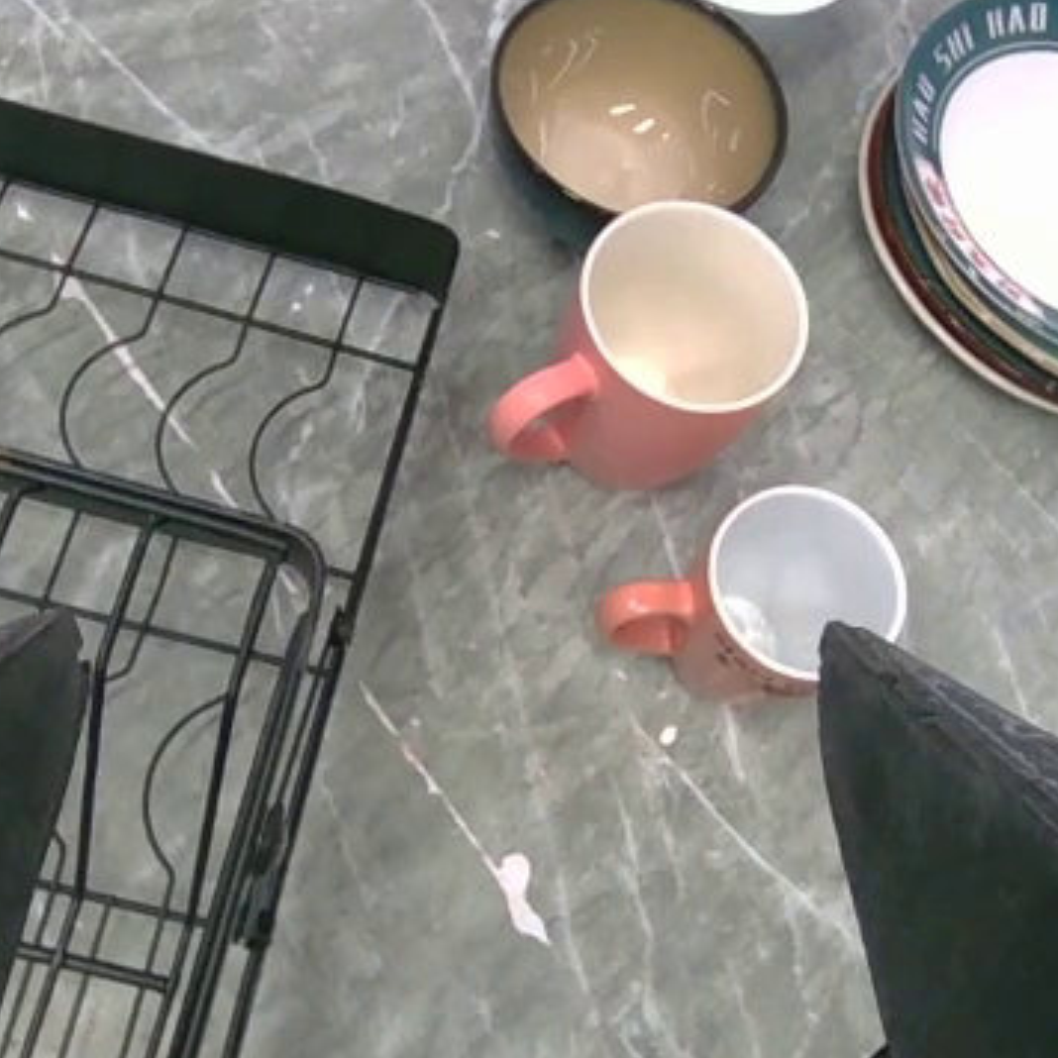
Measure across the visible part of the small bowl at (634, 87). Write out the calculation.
Physical span ≈ 12.3 cm
Edge pixels: (491, 101), (779, 88)
Span in pixels = √((779 − 491)² + (101 − 88)²) = 288 px
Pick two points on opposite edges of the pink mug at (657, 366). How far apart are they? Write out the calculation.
Physical span ≈ 11.1 cm
Edge pixels: (590, 478), (746, 221)
Span in pixels = √((746 − 590)² + (478 − 221)²) = 301 px
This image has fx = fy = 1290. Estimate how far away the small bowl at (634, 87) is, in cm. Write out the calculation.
Depth = focal length × physical span ÷ span in pixels = 1290 × 12.3 ÷ 288 = 55.1 cm
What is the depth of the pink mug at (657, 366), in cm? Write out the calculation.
Depth = focal length × physical span ÷ span in pixels = 1290 × 11.1 ÷ 301 = 47.6 cm
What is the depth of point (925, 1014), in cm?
11.1
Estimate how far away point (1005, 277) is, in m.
0.543
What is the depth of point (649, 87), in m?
0.561
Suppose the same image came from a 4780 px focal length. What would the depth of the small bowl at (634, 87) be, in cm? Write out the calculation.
Depth = focal length × physical span ÷ span in pixels = 4780 × 12.3 ÷ 288 = 204.1 cm
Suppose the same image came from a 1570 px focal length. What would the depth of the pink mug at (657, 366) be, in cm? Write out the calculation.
Depth = focal length × physical span ÷ span in pixels = 1570 × 11.1 ÷ 301 = 57.9 cm
